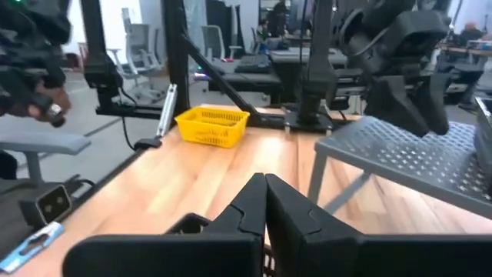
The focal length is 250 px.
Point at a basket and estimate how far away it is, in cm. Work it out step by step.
Location: (211, 126)
Endpoints: (178, 123), (243, 130)
Size in pixels = √((243 − 178)² + (130 − 123)²) = 65 px
True size ≈ 15.6 cm
Depth = focal length × true size ÷ size in pixels = 250 × 15.6 ÷ 65 = 60.0 cm
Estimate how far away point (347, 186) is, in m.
0.449
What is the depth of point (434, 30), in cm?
27.5
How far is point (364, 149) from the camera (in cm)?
27.3
